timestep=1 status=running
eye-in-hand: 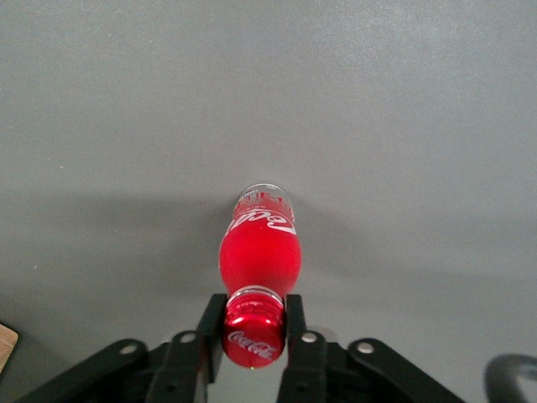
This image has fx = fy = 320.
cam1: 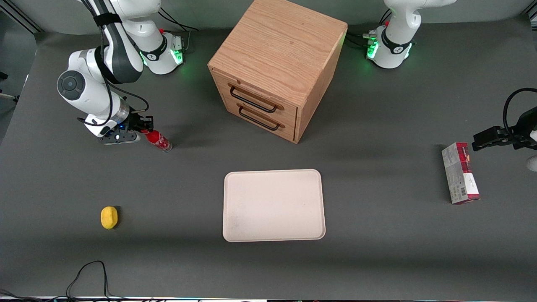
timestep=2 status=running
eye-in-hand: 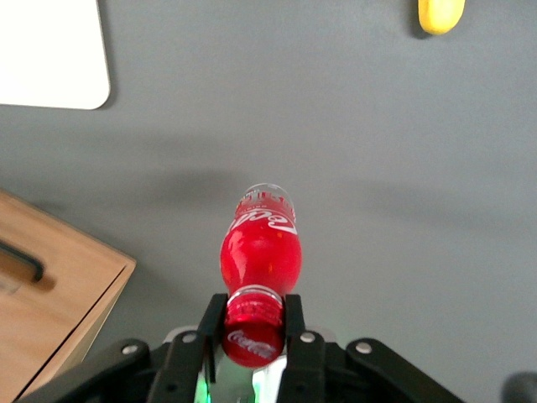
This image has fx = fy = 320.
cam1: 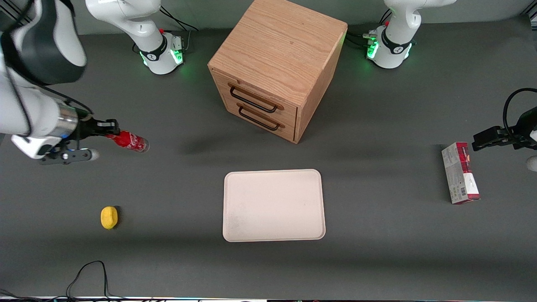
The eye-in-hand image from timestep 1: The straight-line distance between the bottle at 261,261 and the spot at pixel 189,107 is 178 millimeters.
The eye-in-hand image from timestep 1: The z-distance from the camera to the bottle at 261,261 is 159 millimeters.
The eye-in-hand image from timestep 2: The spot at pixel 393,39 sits 433 millimeters from the camera.
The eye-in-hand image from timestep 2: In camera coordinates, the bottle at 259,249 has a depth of 161 millimeters.
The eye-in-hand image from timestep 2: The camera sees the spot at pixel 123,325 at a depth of 654 millimeters.
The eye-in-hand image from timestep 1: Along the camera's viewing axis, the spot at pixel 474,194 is 298 millimeters out.
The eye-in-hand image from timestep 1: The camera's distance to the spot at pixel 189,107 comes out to 280 millimeters.
